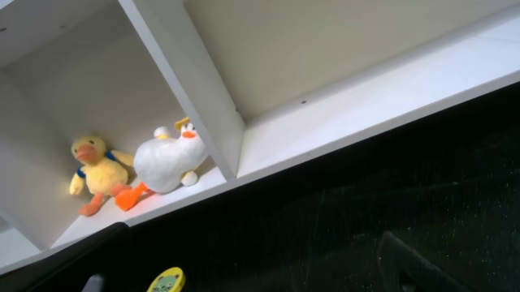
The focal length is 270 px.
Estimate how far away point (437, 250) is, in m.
0.240
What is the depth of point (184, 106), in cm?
28.5
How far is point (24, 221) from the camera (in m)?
0.379
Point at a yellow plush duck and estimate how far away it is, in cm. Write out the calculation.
Position in the image: (103, 173)
Endpoints: (100, 206), (103, 140)
Span in the image = sqrt((103 - 100)**2 + (206 - 140)**2) = 66 px
Physical span ~ 11.4 cm
Depth = focal length * physical span / span in the image = 270 * 11.4 / 66 = 46.6 cm
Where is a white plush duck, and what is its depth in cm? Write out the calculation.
Position in the image: (168, 158)
Endpoints: (147, 141), (167, 192)
Span in the image = sqrt((167 - 147)**2 + (192 - 141)**2) = 55 px
Physical span ~ 7.5 cm
Depth = focal length * physical span / span in the image = 270 * 7.5 / 55 = 36.8 cm
